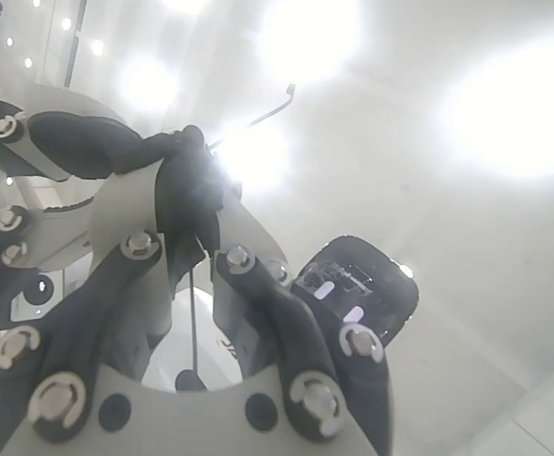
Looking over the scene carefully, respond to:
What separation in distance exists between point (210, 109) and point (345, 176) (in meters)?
1.784

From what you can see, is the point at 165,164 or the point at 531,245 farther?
the point at 531,245

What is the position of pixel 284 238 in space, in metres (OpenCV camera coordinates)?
(0.030, 0.072, 3.949)

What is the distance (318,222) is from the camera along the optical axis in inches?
150.01

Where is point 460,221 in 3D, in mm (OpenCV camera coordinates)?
(1499, -120, 3421)

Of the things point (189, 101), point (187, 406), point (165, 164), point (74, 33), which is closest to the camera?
point (187, 406)

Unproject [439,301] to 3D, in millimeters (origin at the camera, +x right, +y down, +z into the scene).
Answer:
(1373, 593, 3679)

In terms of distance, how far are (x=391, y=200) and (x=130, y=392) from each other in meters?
3.647

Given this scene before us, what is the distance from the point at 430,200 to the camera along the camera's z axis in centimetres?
344.6

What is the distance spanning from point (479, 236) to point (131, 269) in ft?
12.203

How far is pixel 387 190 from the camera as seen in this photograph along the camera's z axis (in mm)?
3533

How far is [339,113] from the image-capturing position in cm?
348.4

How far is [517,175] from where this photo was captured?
3.201m

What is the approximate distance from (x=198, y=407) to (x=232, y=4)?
4.498 m

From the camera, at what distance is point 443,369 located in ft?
12.507

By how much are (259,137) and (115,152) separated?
384.0 cm

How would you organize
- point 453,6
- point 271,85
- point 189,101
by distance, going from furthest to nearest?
1. point 189,101
2. point 271,85
3. point 453,6

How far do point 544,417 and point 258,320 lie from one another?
438.6 cm

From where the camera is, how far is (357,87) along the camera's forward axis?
3375 millimetres

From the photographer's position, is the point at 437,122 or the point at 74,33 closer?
the point at 437,122

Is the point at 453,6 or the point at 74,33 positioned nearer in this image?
the point at 453,6

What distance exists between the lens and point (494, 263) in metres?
3.446

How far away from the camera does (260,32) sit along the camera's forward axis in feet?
11.705
